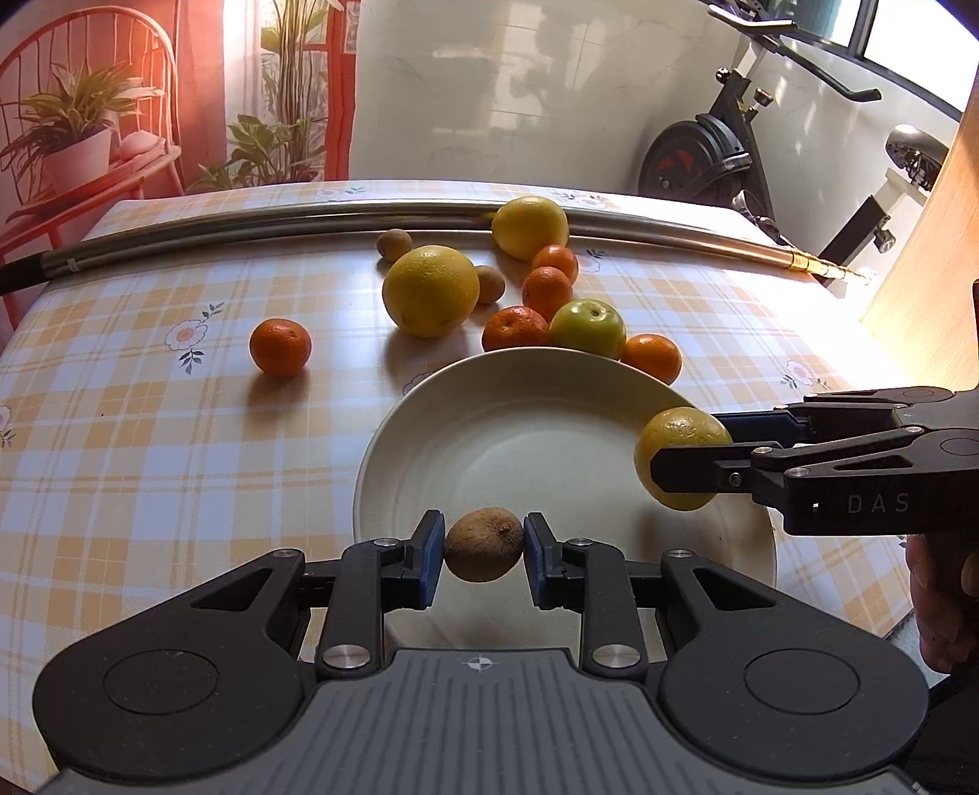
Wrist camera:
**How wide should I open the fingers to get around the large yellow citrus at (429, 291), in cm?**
5.8 centimetres

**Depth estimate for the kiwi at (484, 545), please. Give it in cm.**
13.4 centimetres

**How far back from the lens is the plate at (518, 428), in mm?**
240 millimetres

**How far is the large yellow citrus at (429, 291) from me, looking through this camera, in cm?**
25.0 centimetres

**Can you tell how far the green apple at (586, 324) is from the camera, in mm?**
256 millimetres

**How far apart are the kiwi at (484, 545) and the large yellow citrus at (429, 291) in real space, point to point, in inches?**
6.3 inches

